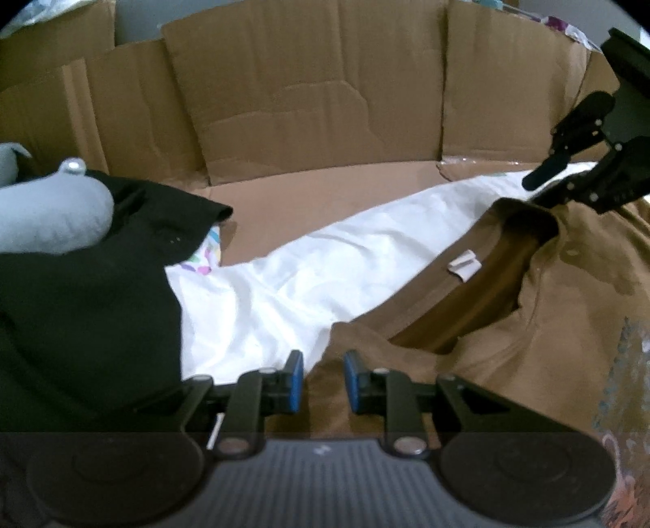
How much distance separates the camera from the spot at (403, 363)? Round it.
The camera is 15 cm from the spot at (403, 363).
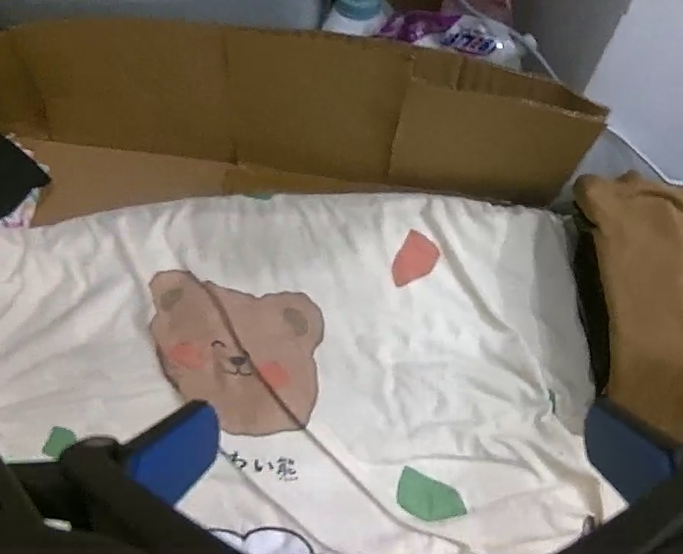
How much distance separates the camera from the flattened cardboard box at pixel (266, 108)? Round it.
The camera is 63 cm from the flattened cardboard box at pixel (266, 108).
